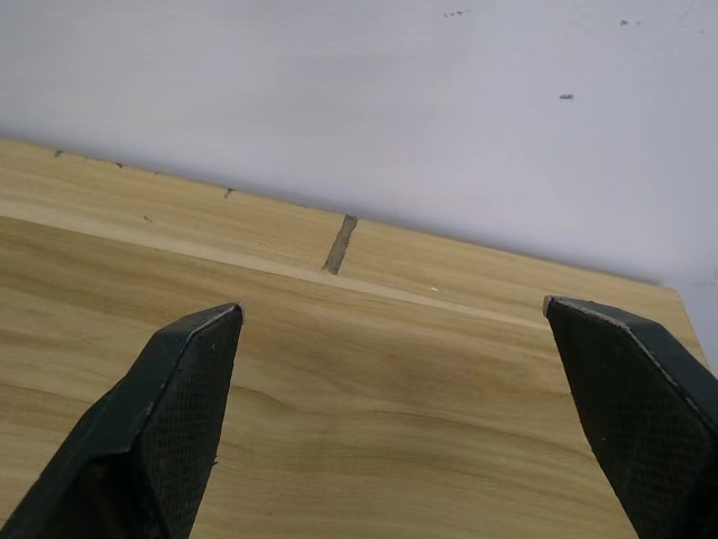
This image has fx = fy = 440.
Looking through the camera, the spot at pixel x=290, y=39 is about 8 inches away.
The range from the camera to the spot at pixel x=344, y=85 is 9 inches.
The spot at pixel x=430, y=193 sits 11 inches from the camera.
Going straight from the spot at pixel x=430, y=193 to the spot at pixel x=344, y=85 covers 3 inches.
Of the spot at pixel x=514, y=511 and the spot at pixel x=429, y=281, the one nearer the lens is the spot at pixel x=514, y=511.
Measured in 3D, the distance from the spot at pixel x=429, y=281 to the spot at pixel x=514, y=511 is 5 inches.
The distance from the camera to the spot at pixel x=0, y=111 is 10 inches.
From the viewpoint of this photo, the spot at pixel x=518, y=506 is 7 inches away.
